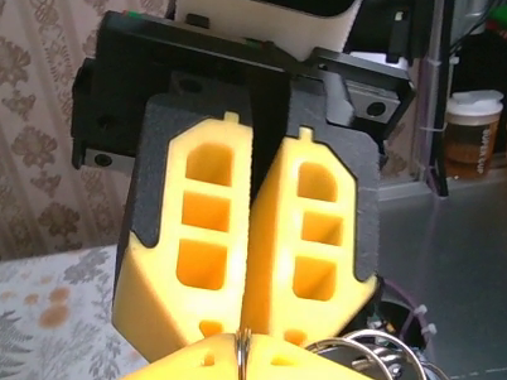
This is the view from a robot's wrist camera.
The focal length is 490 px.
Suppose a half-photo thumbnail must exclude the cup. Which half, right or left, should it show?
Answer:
left
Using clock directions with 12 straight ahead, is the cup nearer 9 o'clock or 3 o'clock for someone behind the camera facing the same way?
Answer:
3 o'clock
